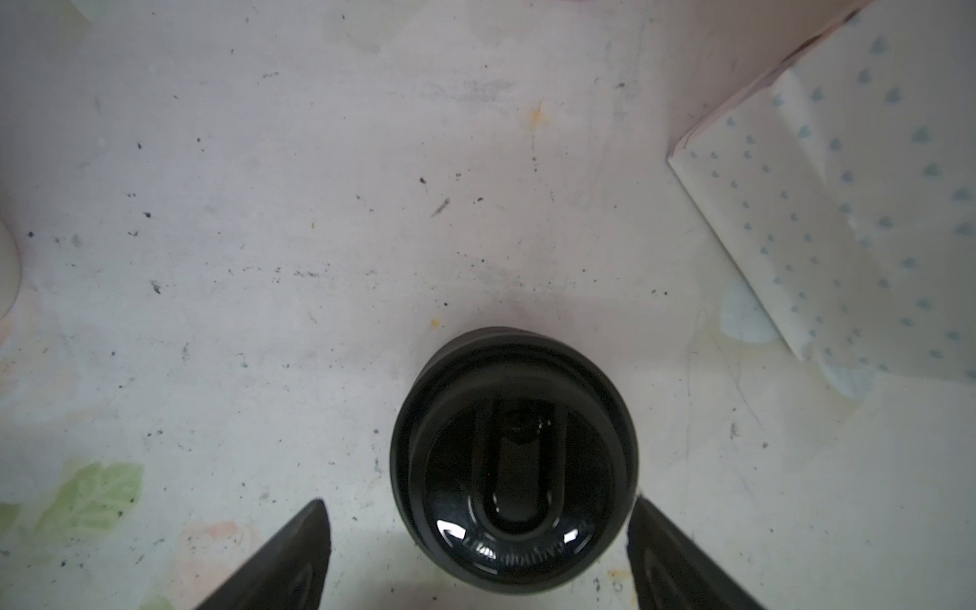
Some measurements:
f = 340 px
Operator question: how far should I jog the arm left/right and up/down to center on the black sip lid in inches?
Right by 0.5 in / up by 0.2 in

Would the hand remain short of the black sip lid following a 0.3 in forward move along its axis? Yes or no?
Yes

